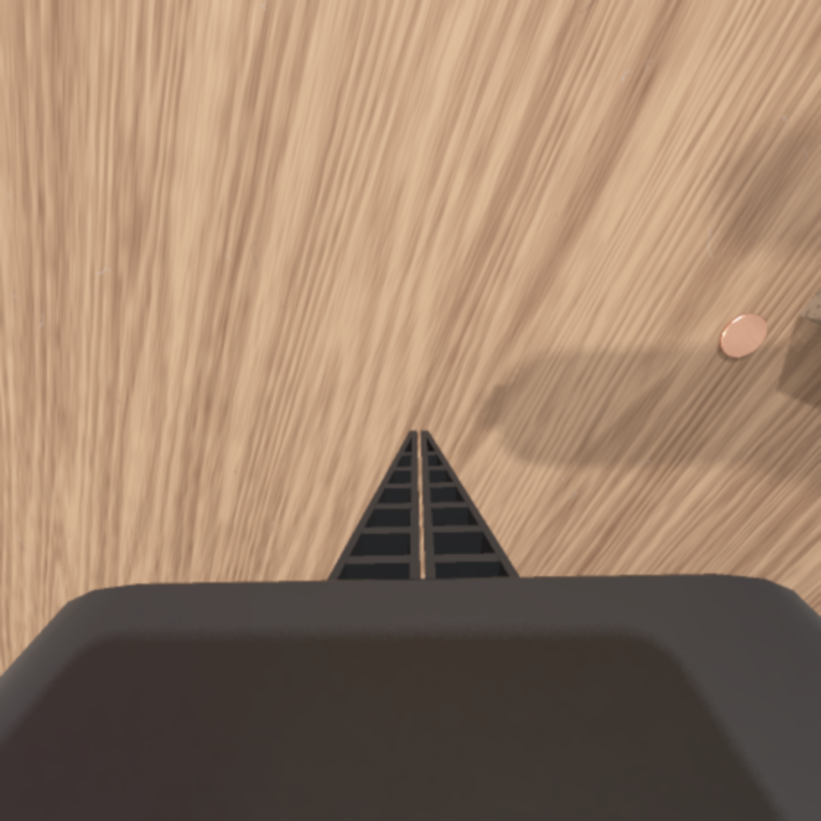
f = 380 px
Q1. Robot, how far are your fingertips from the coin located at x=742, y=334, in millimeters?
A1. 153 millimeters in a straight line.

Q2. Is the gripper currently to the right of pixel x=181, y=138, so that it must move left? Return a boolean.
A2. true

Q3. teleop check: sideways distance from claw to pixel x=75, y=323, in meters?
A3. Roughly 0.15 meters to the left.

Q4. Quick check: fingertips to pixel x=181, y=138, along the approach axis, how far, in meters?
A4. It's 0.05 meters.

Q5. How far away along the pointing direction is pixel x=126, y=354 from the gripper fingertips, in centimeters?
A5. That'd be 5 centimeters.

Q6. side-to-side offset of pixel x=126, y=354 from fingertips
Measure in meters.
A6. That's 0.13 meters to the left.

